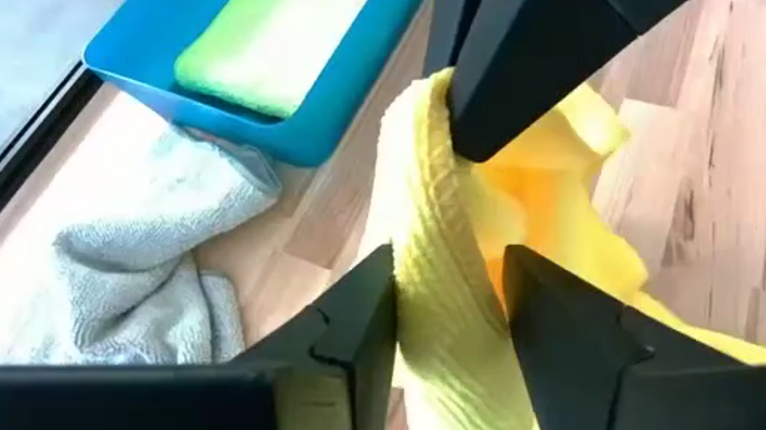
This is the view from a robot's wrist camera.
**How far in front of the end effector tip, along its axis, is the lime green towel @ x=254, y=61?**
278 mm

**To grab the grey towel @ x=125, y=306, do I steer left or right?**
left

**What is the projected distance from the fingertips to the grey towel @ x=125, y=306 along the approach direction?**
133 mm

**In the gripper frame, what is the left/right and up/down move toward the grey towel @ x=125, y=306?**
174 mm to the left and 101 mm down

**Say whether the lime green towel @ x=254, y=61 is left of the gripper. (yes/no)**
yes

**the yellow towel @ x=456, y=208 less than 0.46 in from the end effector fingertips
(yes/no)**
no

